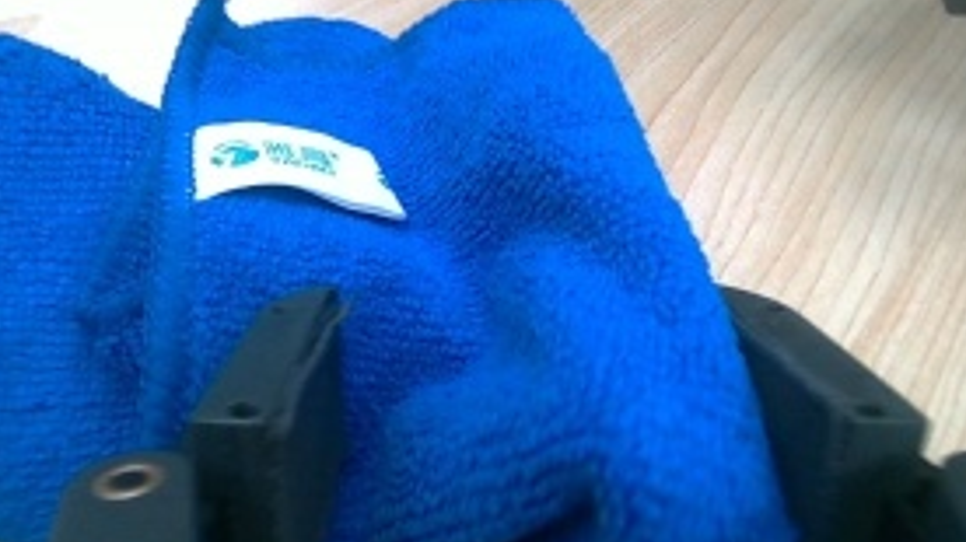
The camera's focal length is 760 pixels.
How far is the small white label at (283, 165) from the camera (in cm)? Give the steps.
Physical span ≈ 2.9 cm
Endpoints: (195, 156), (383, 177)
Span in the image = √((383 - 195)² + (177 - 156)²) = 189 px
Depth = focal length · physical span / span in the image = 760 · 2.9 / 189 = 11.7 cm
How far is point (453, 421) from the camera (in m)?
0.090
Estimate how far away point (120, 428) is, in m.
0.105
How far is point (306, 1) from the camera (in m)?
0.234
